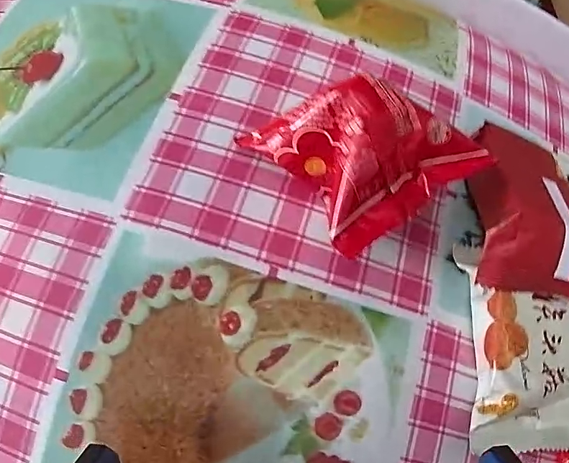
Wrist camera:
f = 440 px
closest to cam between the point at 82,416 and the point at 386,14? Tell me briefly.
Closer: the point at 82,416
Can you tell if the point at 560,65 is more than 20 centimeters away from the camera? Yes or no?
Yes
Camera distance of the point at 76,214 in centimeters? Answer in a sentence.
It's 16.0 centimeters away.
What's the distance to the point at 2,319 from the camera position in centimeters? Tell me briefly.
13.7 centimeters from the camera.
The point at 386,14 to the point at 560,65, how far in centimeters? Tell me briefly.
Estimated: 14.3 centimeters.
